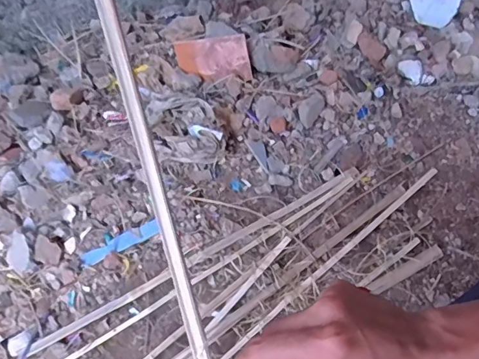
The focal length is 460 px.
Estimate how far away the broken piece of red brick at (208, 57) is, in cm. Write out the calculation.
Opposite edges: (178, 65), (249, 56)
Real size ≈ 19.8 cm
Size in the image = sqrt((249 - 178)^2 + (65 - 56)^2) = 72 px
Distance from the camera = focal length * real size / size in the image = 460 * 19.8 / 72 = 126.5 cm
